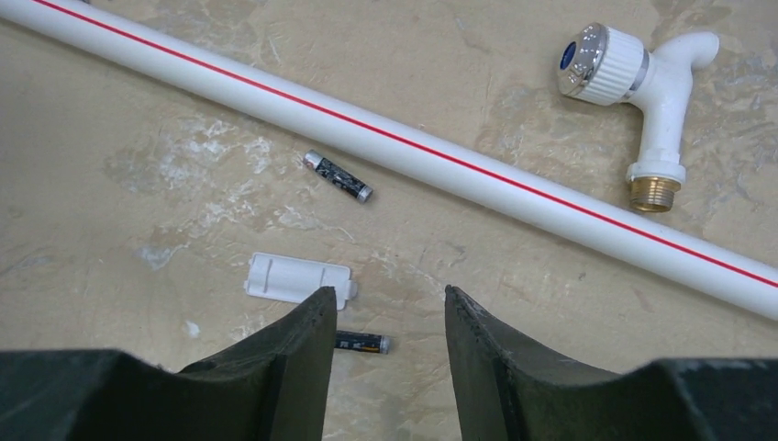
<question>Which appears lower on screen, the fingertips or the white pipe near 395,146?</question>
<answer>The fingertips</answer>
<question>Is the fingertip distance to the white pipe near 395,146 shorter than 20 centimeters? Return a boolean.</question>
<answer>True</answer>
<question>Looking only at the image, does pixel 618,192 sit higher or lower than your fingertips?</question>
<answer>Higher</answer>
